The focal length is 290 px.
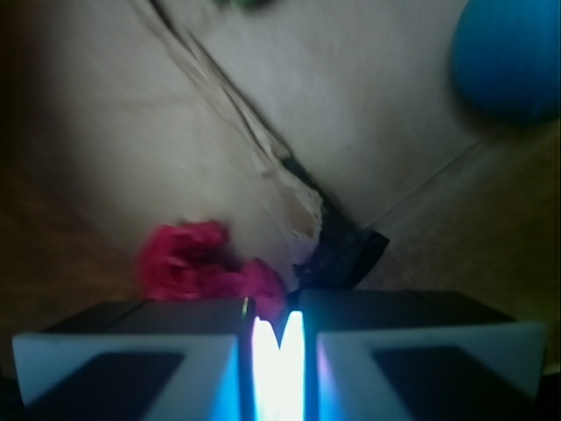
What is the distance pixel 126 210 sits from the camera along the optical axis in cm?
12.3

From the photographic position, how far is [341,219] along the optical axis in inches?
4.34

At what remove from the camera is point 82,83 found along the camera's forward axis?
104mm

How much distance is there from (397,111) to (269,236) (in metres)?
0.064

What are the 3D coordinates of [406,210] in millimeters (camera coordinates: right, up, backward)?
(51, 1, -105)

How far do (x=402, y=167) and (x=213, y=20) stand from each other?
0.081 metres

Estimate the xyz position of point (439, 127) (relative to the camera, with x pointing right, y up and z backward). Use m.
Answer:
(0.058, 0.029, -0.095)

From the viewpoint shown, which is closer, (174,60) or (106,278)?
(174,60)

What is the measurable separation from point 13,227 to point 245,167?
0.358 feet

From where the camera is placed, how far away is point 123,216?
4.91 inches

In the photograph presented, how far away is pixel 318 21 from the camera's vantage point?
0.089 metres

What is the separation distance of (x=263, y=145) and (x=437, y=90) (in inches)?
2.37

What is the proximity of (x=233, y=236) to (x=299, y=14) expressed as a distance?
0.269 ft

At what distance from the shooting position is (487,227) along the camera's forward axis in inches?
3.63

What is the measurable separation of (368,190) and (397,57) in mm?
45

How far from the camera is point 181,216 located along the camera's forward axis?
0.392 ft

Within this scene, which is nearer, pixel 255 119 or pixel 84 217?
pixel 255 119

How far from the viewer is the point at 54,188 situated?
123 millimetres

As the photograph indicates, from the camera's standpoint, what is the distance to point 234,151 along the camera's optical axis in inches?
4.17

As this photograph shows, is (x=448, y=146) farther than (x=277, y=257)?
No

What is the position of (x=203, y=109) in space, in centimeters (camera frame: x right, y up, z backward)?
(-2.3, 3.8, -10.3)
